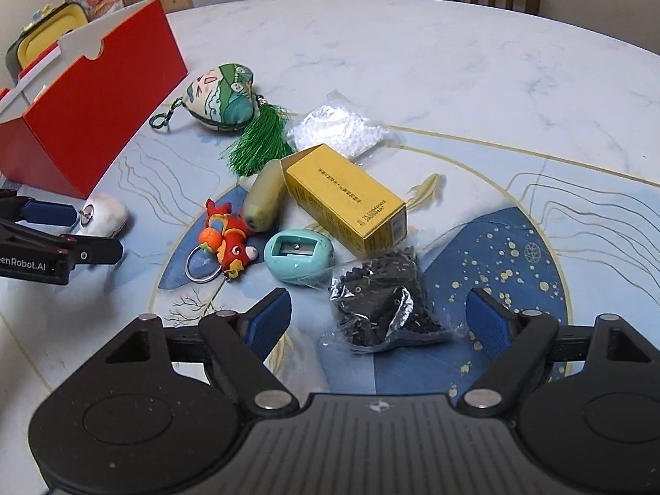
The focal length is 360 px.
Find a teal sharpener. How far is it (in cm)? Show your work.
Pixel: (298, 255)
Endpoints: (295, 283), (300, 229)
Size in pixels = sqrt((300 - 295)**2 + (283 - 229)**2) = 54 px
Real size ~ 2.9 cm
Depth = focal length * real size / size in pixels = 360 * 2.9 / 54 = 19.3 cm
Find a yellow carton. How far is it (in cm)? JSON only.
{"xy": [346, 201], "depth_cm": 18.5}
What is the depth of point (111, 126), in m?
0.272
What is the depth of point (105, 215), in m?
0.206
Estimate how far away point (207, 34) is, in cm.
45.1
